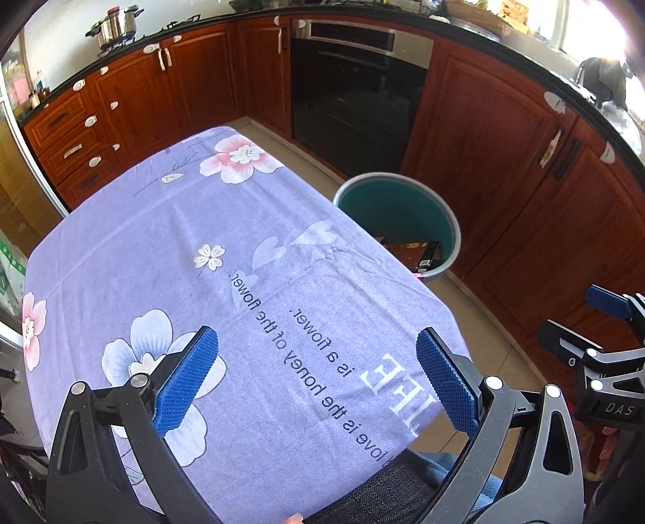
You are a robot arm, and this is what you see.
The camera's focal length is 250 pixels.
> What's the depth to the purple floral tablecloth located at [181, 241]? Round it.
around 29 cm
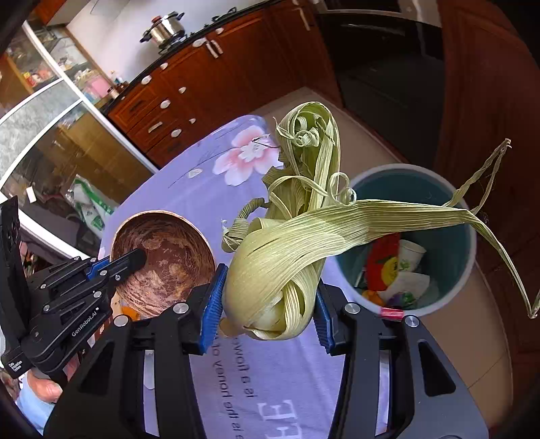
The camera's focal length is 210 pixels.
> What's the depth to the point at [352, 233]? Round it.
around 9 cm
